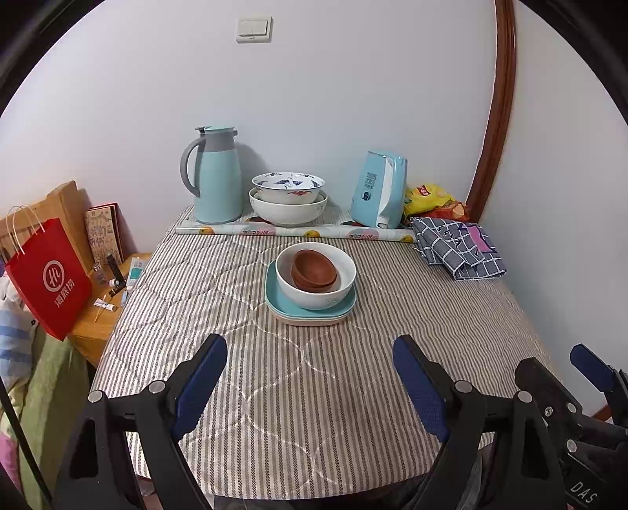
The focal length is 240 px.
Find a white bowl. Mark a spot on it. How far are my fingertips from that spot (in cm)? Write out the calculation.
Where the fingertips would meet: at (309, 335), depth ≈ 13.1 cm
White bowl: at (306, 300), depth ≈ 33.5 cm
Ahead = object depth − fingertip depth = 33.5 − 13.1 = 20.4 cm
Right of the fingertips ≈ -0.5 cm
Down from the fingertips ≈ 0.3 cm
Total distance = √(ahead² + right² + down²) = √(20.4² + (-0.5)² + 0.3²) = 20.4 cm
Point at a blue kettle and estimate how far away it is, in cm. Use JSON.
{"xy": [216, 190], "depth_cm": 52.0}
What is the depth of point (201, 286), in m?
0.41
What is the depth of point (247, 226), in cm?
53.8
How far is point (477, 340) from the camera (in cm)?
36.6
